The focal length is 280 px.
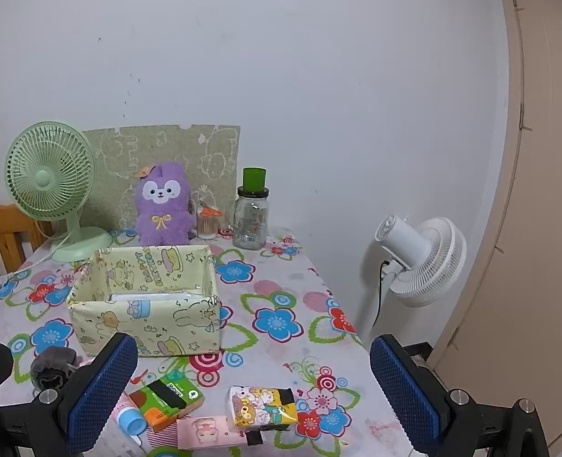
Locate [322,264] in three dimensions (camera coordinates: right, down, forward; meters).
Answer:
(0.138, 0.115, 0.906)

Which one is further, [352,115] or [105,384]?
[352,115]

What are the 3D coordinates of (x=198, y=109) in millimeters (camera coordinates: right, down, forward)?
(-200, -307, 647)

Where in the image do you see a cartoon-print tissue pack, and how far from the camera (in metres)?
(262, 406), 0.258 metres

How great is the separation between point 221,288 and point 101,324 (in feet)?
0.833

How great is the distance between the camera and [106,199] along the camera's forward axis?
26.03 inches

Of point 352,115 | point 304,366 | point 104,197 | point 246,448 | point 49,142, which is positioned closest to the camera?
point 246,448

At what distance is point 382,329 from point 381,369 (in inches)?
46.46

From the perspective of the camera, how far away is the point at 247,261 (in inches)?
24.15

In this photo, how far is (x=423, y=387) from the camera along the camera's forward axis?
70 millimetres

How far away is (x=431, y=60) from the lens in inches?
28.52

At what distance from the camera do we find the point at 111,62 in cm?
53.1

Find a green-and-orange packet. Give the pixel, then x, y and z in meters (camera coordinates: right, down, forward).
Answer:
[166,402], at (-0.120, 0.186, 0.241)

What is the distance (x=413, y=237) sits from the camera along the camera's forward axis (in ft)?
2.400

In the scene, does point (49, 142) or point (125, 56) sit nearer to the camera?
point (49, 142)

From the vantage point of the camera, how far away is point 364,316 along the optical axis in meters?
1.056

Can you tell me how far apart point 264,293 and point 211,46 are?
60.8 cm

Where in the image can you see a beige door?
(551,216)

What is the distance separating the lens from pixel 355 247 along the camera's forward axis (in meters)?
0.914

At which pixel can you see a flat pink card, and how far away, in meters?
[205,434], 0.228 meters

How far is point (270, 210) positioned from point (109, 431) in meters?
0.672
